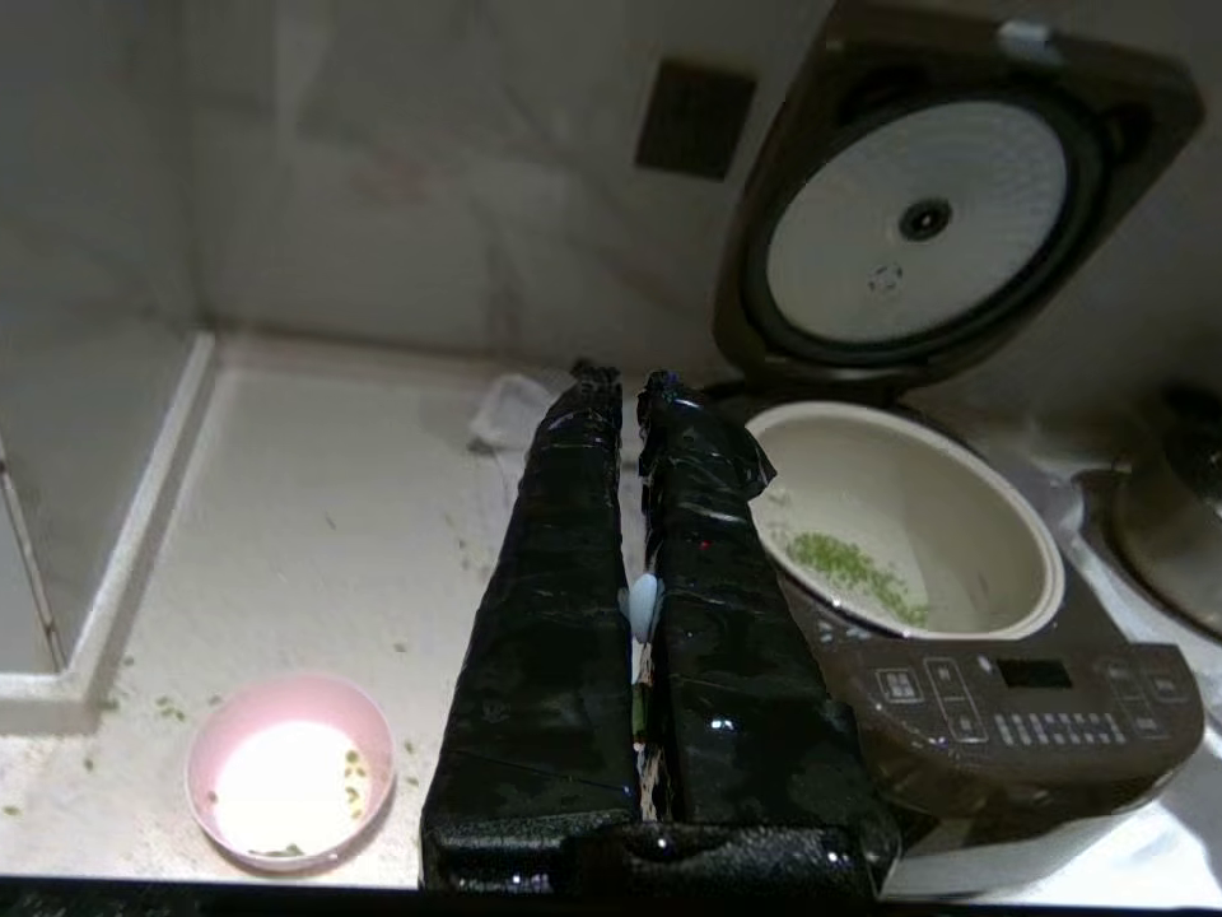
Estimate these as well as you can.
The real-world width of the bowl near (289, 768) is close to 11.8 cm.
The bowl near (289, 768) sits 52.6 cm from the camera.
